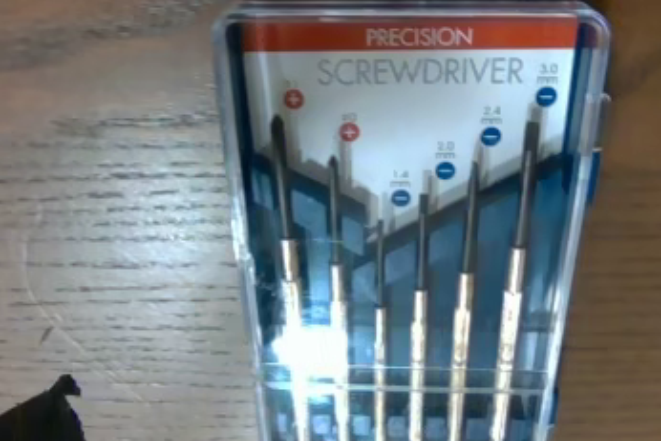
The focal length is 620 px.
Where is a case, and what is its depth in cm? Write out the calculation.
Location: (409, 109)
Endpoints: (237, 260), (574, 260)
Size in pixels = 574 - 237 = 337 px
True size ~ 7.3 cm
Depth = focal length * true size / size in pixels = 620 * 7.3 / 337 = 13.4 cm
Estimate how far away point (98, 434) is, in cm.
17.9
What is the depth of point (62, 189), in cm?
14.3
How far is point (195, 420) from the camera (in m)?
0.17
